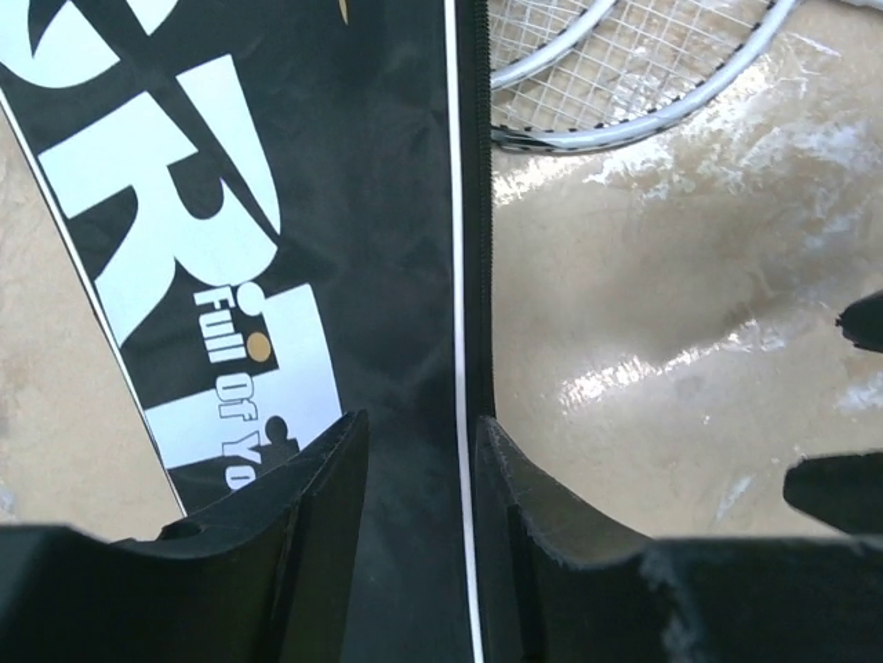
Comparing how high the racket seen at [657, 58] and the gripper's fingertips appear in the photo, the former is higher.
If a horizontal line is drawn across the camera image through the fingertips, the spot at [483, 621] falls below it.
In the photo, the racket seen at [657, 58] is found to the right of the gripper.
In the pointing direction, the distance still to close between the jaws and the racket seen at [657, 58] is 141 millimetres.
